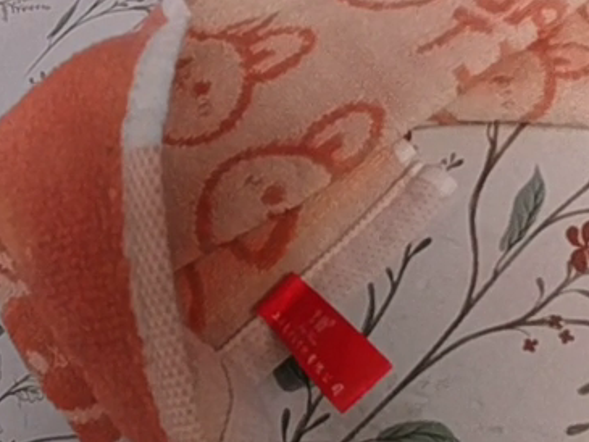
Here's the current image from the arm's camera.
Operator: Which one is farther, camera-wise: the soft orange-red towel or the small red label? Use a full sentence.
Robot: Between the soft orange-red towel and the small red label, the object deeper in the scene is the soft orange-red towel.
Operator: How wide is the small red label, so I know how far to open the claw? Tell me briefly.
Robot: The small red label measures 0.016 m across.
